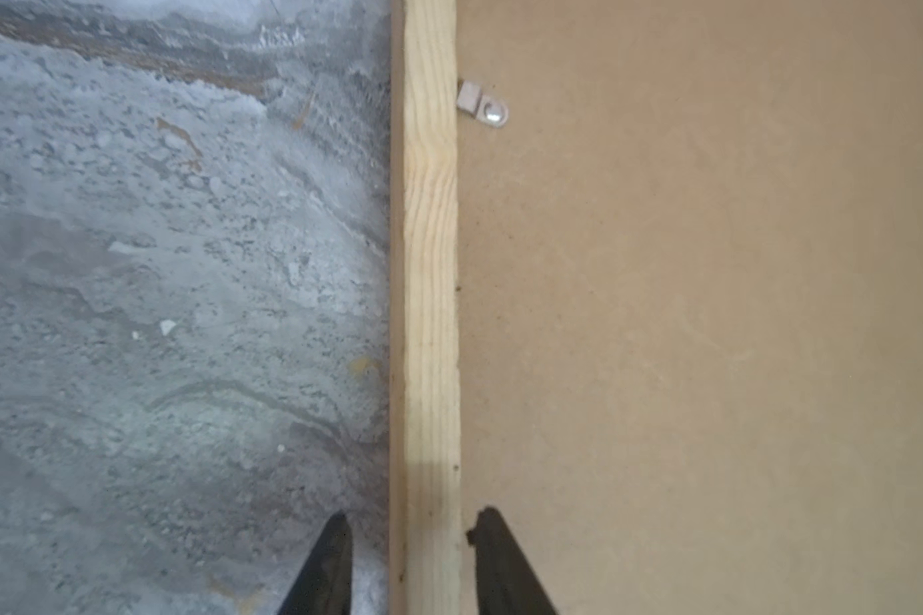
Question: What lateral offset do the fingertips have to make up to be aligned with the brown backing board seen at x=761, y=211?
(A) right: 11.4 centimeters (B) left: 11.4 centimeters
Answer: A

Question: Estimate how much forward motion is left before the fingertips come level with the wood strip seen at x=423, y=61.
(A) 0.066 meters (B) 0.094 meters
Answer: A

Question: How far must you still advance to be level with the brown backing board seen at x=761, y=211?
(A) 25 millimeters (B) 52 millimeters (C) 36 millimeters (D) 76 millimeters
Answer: D

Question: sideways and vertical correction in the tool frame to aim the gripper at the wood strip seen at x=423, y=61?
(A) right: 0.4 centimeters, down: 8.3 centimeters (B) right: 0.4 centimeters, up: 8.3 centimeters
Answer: B

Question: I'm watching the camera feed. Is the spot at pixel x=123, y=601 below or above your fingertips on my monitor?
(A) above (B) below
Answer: B

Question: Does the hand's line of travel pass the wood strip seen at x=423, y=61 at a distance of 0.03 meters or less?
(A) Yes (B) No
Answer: B

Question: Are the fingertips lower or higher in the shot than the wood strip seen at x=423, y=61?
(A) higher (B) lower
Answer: B

